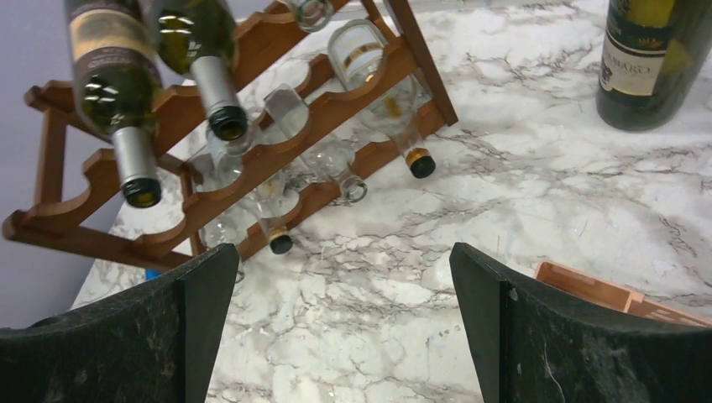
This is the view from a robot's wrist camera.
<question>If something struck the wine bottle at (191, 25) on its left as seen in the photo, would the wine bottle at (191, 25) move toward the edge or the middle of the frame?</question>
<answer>The middle</answer>
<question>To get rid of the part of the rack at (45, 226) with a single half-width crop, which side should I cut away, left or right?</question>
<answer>Left</answer>
